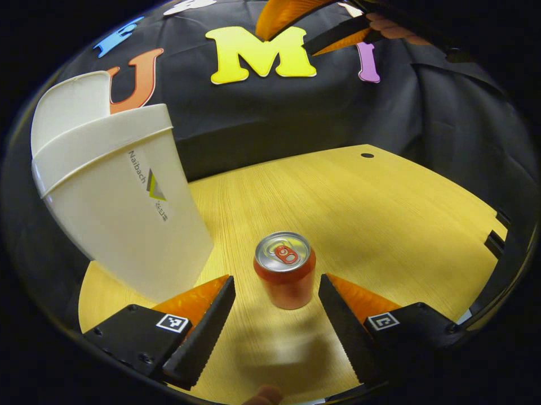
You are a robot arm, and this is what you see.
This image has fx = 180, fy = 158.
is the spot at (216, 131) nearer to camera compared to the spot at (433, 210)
No
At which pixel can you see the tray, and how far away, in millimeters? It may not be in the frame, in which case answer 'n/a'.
n/a
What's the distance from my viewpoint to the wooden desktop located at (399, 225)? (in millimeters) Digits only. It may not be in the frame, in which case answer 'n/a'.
284
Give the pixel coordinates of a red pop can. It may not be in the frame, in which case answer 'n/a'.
(285, 270)
